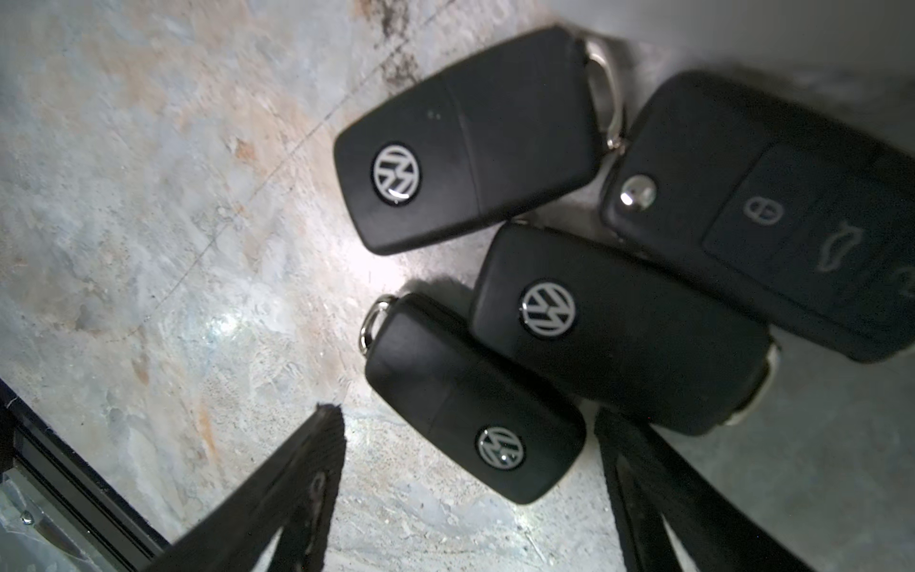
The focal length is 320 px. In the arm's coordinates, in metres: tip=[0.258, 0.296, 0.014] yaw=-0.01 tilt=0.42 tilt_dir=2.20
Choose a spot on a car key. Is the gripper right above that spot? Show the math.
Car key: at (476, 402)
Going straight down, the gripper lands at: (462, 467)
Offset right in the picture ≈ 0.005 m
Offset up in the picture ≈ 0.022 m
Picture right, in the arm's axes = (cos(yaw), sin(yaw)) = (cos(-0.01), sin(-0.01)) = (1.000, -0.010)
Picture up, in the arm's axes = (-sin(yaw), cos(yaw)) = (0.010, 1.000)
Move = offset right × picture right + offset up × picture up = 0.005 × (1.000, -0.010) + 0.022 × (0.010, 1.000) = (0.005, 0.022) m
New position = tip + move = (0.258, 0.296) + (0.005, 0.022) = (0.263, 0.318) m
Length of the move = √(0.005² + 0.022²) = 0.023 m
Lined up (within 0.02 m)? 0.023 ≥ 0.02, so no
